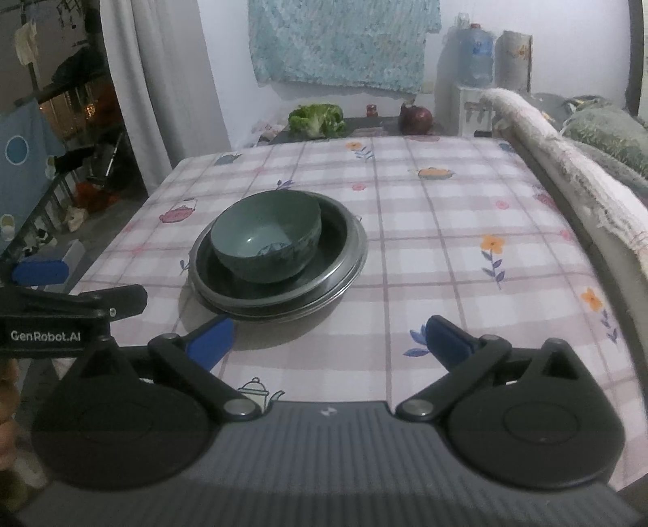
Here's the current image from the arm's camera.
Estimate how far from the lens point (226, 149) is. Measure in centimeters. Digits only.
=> 183.3
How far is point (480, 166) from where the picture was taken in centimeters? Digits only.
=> 49.4
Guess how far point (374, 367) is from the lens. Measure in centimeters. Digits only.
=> 23.8
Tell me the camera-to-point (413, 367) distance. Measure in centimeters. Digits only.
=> 23.2
